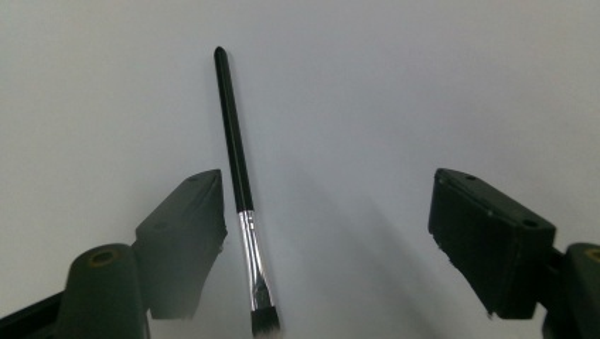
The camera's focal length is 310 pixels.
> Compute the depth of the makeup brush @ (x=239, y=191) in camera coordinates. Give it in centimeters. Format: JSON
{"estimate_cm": 14.3}
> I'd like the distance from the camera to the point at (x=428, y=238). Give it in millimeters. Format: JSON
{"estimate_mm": 132}
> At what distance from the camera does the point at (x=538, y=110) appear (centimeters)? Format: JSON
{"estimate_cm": 15.2}
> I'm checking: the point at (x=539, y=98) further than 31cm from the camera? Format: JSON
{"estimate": false}
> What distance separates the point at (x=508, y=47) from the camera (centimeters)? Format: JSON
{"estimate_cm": 16.9}
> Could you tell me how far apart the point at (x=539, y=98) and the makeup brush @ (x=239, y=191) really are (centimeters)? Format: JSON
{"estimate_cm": 15.7}
